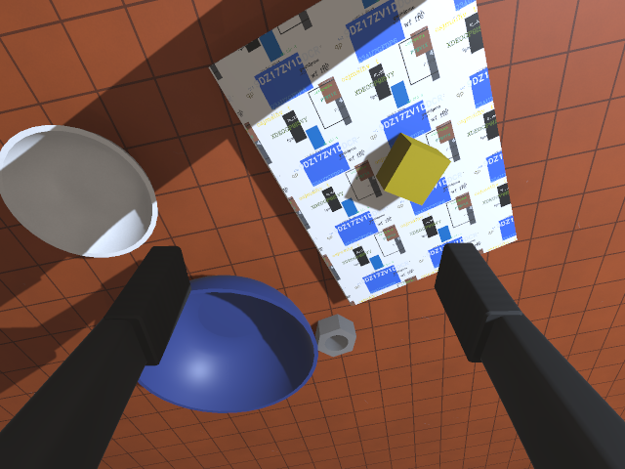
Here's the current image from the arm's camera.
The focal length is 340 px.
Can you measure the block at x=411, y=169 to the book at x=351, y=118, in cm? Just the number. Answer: 4.5
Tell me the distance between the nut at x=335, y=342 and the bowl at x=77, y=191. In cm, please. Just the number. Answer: 23.2
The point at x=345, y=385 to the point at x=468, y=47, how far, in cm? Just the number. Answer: 31.9
